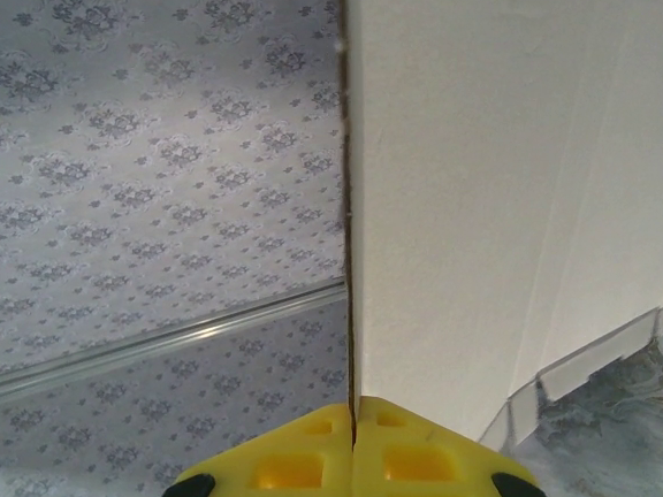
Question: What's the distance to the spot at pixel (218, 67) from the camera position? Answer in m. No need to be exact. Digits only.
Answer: 0.50

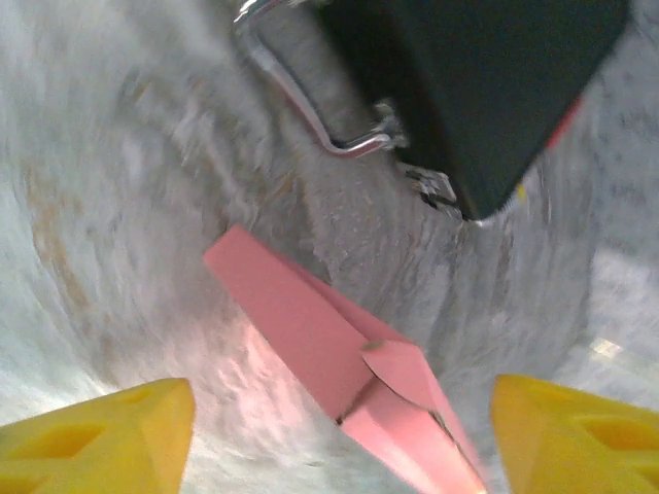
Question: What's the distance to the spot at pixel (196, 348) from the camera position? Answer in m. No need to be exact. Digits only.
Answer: 0.24

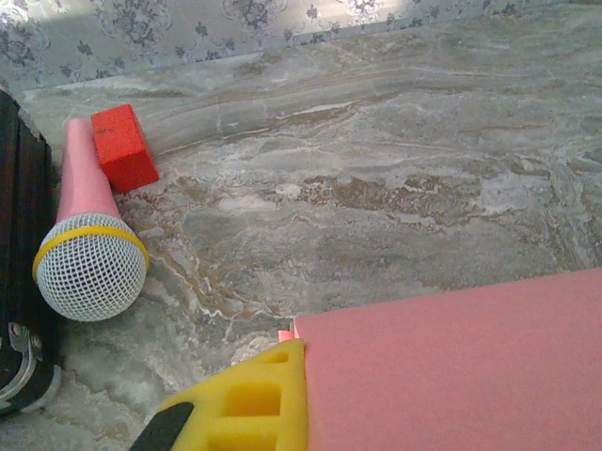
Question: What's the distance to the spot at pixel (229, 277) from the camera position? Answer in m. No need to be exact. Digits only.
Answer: 0.22

